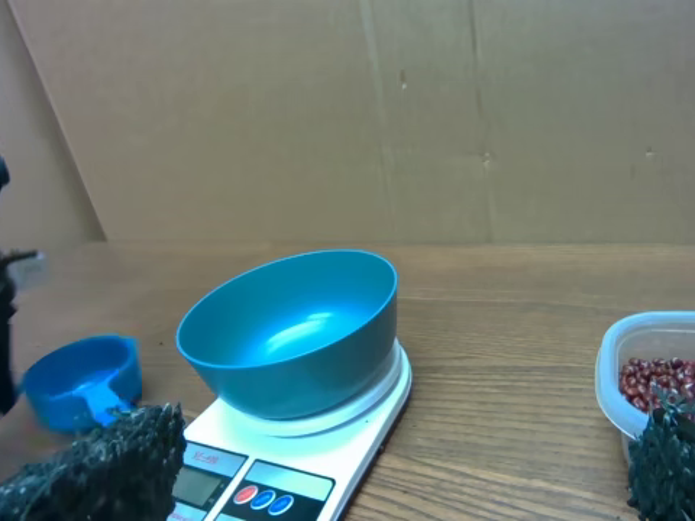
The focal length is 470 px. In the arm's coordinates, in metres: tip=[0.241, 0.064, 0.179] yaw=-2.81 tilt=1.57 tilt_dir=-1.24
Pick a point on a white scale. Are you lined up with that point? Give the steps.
White scale: at (270, 469)
Spot straight below the gripper: below the image
Offset right in the image ≈ -0.124 m
Offset up in the image ≈ 0.153 m
Image right, in the arm's axes = (cos(yaw), sin(yaw)) = (cos(-2.81), sin(-2.81)) = (-0.946, -0.326)
Image up, in the arm's axes = (-sin(yaw), cos(yaw)) = (0.326, -0.946)
Move = offset right × image right + offset up × image up = -0.124 × (-0.946, -0.326) + 0.153 × (0.326, -0.946) = (0.167, -0.104) m
Goal = tip + move = (0.241, 0.064) + (0.167, -0.104) = (0.408, -0.040) m
Length of the move = √(0.167² + (-0.104)²) = 0.197 m
Lined up (within 0.02 m)? 0.197 ≥ 0.02, so no
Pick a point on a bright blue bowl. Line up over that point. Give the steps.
Bright blue bowl: at (285, 335)
Spot straight below the gripper: below the image
Offset right in the image ≈ -0.141 m
Offset up in the image ≈ 0.282 m
Image right, in the arm's axes = (cos(yaw), sin(yaw)) = (cos(-2.81), sin(-2.81)) = (-0.946, -0.326)
Image up, in the arm's axes = (-sin(yaw), cos(yaw)) = (0.326, -0.946)
Move = offset right × image right + offset up × image up = -0.141 × (-0.946, -0.326) + 0.282 × (0.326, -0.946) = (0.225, -0.221) m
Goal = tip + move = (0.241, 0.064) + (0.225, -0.221) = (0.466, -0.157) m
Length of the move = √(0.225² + (-0.221)²) = 0.315 m
Lined up before the move (within 0.02 m)? 0.315 ≥ 0.02, so no
